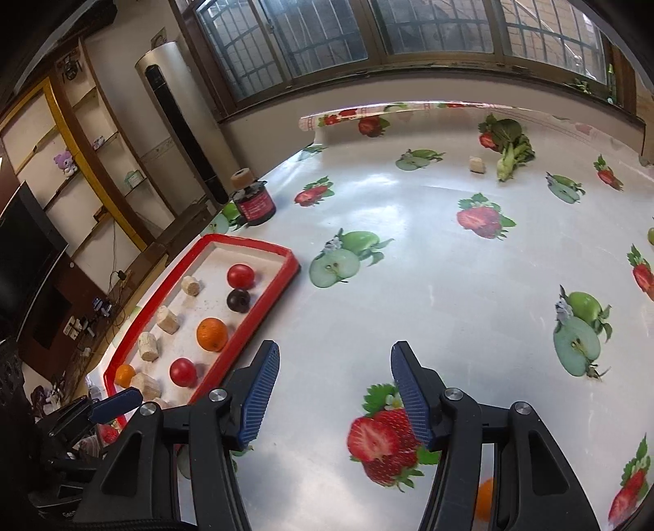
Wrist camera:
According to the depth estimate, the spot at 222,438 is 6.1 cm from the camera.
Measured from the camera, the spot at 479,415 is 6.2 cm away.
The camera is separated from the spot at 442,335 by 19.3 cm.
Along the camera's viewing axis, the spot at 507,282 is 20.0 cm out.
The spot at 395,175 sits 37.4 cm from the camera.
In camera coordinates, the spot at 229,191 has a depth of 183.4 cm.
